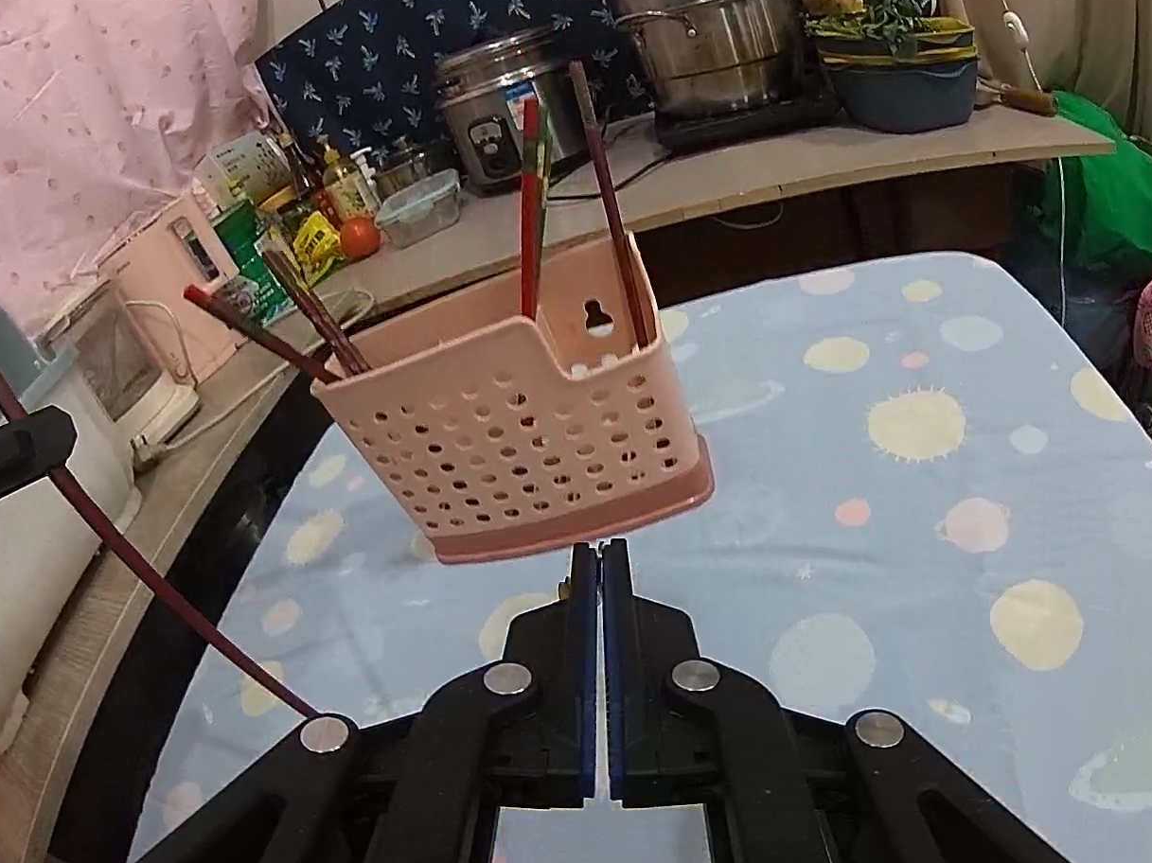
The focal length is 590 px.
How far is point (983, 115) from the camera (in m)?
0.637
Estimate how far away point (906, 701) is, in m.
0.200
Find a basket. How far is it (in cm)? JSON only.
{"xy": [499, 428], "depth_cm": 29.8}
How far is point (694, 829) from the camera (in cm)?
19.4
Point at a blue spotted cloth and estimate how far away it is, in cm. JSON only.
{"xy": [351, 74], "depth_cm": 105.9}
